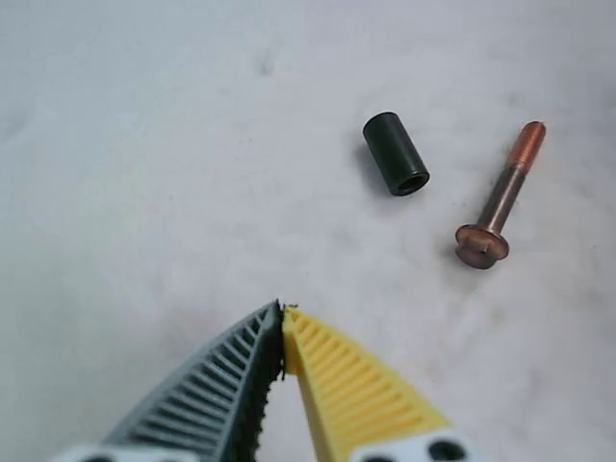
Please tell me the depth of the loose black sleeve at (x=395, y=155) as seen from the camera. A rough figure will do.
Answer: The depth is 19cm.
ok so the copper bolt at (x=500, y=197) and the table at (x=145, y=144), which one is further away from the camera in this shot
Answer: The table is the farther one.
Give the depth of point (x=505, y=192) relative to the camera. A rough figure will do.
Answer: 18cm or so.
Point (x=452, y=33) farther than point (x=297, y=431) by? A rough figure will do.
Answer: 7cm more distance.
How far is point (x=467, y=125) from me, looking through this camera? A rough figure will do.
Answer: Depth: 21cm.
Where along the depth axis is point (x=410, y=114), counting from the camera? A rough figure will do.
Answer: Somewhere near 21cm.
Looking at this photo, what's the depth of point (x=114, y=219)? A rough figure will do.
Answer: I'd say 21cm.
